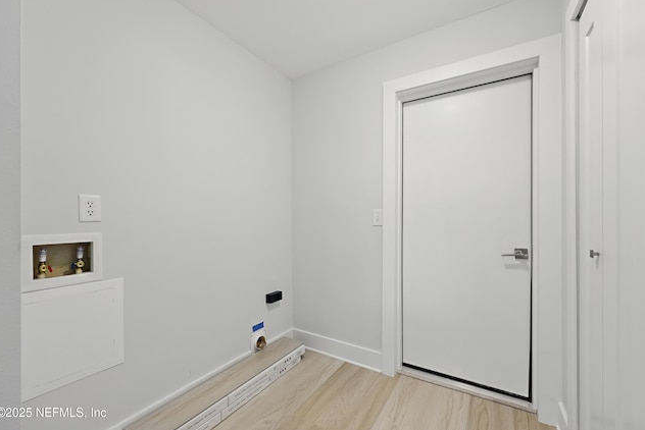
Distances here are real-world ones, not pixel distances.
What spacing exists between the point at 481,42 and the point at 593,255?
1.35 meters

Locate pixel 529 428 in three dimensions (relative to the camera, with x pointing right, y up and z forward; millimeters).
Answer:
(1097, -1135, 1464)

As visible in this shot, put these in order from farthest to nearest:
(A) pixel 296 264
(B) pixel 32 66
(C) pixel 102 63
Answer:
(A) pixel 296 264 → (C) pixel 102 63 → (B) pixel 32 66

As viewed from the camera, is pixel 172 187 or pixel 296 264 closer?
pixel 172 187

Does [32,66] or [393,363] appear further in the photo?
[393,363]

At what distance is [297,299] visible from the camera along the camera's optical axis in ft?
8.09

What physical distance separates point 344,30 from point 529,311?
212 centimetres

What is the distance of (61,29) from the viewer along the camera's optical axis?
3.86 feet

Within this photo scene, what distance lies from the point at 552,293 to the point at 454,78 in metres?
1.38

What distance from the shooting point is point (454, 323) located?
6.08 ft

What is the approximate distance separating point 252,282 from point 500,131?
199 cm

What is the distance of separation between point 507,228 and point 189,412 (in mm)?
2095

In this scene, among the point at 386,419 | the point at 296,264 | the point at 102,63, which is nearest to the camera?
the point at 102,63

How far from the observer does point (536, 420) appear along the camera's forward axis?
4.97ft

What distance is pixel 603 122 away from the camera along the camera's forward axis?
1011mm

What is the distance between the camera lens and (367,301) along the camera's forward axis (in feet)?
6.90

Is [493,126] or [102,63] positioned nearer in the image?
[102,63]

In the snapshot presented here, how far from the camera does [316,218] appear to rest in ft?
7.70

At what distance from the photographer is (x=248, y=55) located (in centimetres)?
208

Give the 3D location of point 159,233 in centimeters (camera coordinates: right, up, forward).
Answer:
(-91, -11, 153)

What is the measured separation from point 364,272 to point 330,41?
172 centimetres

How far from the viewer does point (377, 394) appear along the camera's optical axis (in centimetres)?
176

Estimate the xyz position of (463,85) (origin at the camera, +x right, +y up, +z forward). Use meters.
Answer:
(0.93, 0.85, 1.80)
